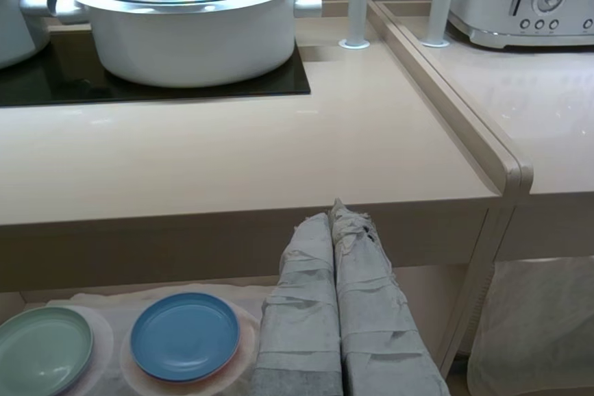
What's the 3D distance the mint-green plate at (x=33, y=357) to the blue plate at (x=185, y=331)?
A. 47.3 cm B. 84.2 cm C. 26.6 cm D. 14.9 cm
C. 26.6 cm
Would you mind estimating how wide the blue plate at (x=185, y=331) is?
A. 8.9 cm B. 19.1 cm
B. 19.1 cm
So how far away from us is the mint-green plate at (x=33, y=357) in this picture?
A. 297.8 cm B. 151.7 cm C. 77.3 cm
C. 77.3 cm
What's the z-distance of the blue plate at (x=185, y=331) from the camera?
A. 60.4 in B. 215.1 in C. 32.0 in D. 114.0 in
C. 32.0 in
